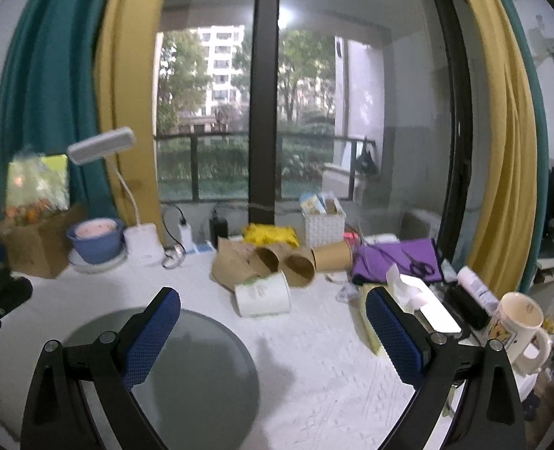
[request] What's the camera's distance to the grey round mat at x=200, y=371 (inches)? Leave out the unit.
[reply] 9.7
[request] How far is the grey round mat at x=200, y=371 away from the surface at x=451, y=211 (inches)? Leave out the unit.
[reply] 41.6
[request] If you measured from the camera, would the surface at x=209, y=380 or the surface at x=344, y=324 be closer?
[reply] surface at x=209, y=380
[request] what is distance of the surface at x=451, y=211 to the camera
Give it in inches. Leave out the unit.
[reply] 32.0
